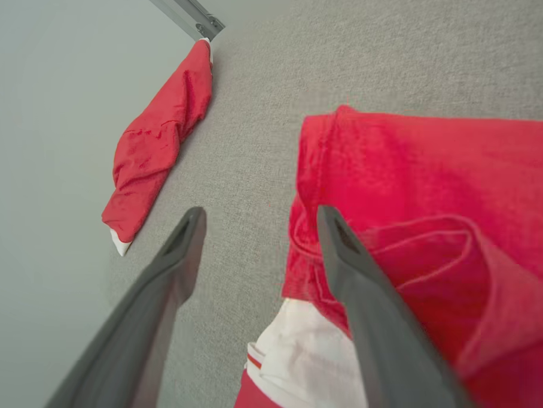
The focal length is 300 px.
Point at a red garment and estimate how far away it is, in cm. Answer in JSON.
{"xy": [159, 130], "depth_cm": 37.6}
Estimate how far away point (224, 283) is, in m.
0.238
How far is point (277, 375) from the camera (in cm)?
14.6
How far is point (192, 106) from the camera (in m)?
0.369
